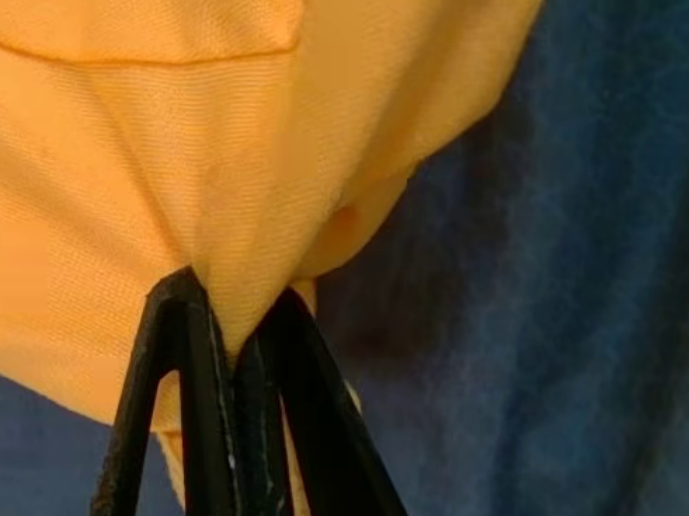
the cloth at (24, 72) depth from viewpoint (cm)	14
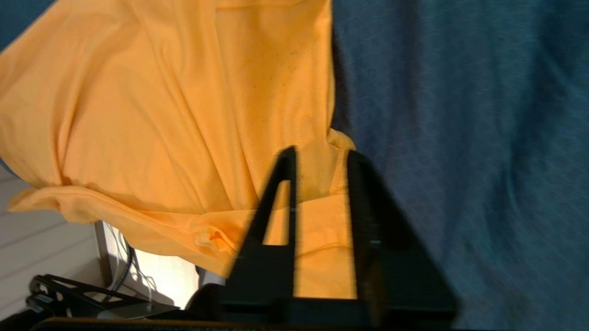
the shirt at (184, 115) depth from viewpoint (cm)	24
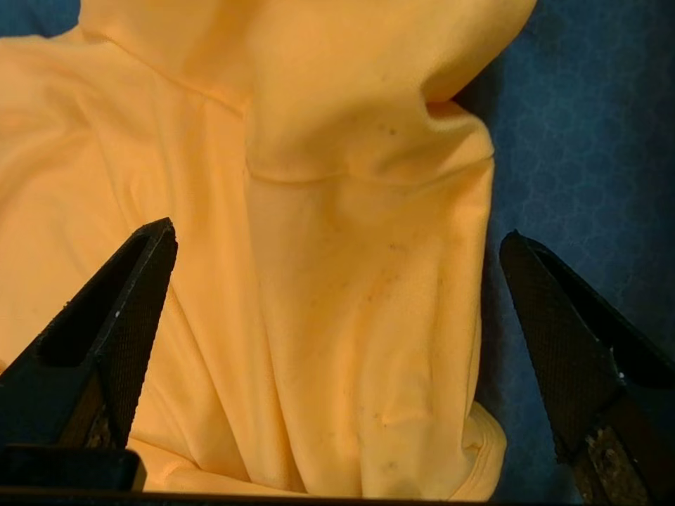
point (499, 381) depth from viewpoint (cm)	15
